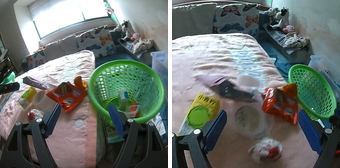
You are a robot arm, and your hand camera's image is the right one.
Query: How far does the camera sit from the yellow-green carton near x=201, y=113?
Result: approximately 0.164 meters
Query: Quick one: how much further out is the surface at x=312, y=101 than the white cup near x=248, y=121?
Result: approximately 0.291 meters
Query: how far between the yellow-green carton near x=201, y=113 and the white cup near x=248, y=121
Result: approximately 0.098 meters
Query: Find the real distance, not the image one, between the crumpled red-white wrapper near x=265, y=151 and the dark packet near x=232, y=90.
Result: approximately 0.118 meters
